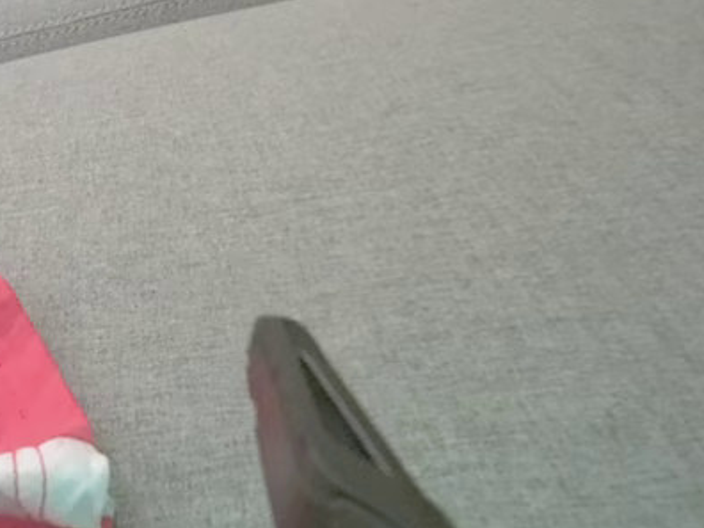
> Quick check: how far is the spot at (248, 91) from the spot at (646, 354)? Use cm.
My estimate is 16.4 cm.
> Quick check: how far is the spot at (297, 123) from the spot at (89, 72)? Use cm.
My estimate is 11.1 cm.
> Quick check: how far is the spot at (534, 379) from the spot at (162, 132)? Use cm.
My estimate is 15.0 cm.
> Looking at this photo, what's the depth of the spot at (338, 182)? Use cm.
It's roughly 26.3 cm from the lens.
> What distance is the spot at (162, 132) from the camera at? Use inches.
Roughly 11.6 in from the viewpoint.
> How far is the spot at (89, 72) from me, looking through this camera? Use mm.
353 mm or so.
